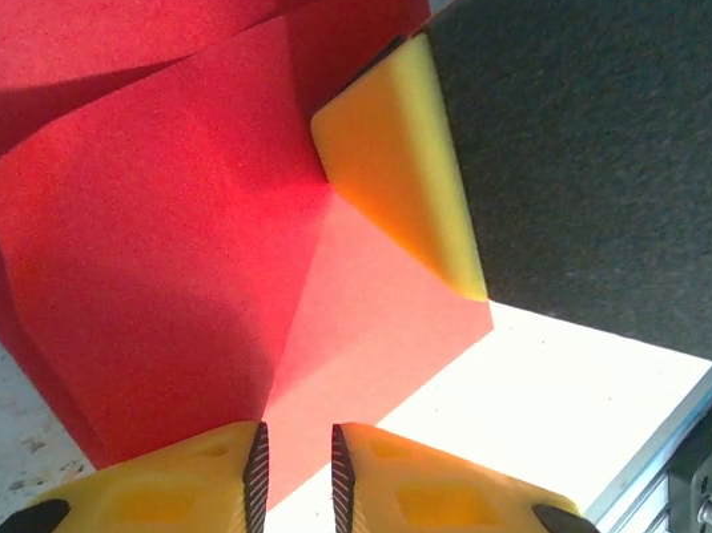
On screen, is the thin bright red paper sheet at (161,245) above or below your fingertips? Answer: above
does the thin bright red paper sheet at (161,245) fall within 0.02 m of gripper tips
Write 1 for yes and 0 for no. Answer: 0
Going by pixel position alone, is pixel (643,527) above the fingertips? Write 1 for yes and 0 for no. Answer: 0
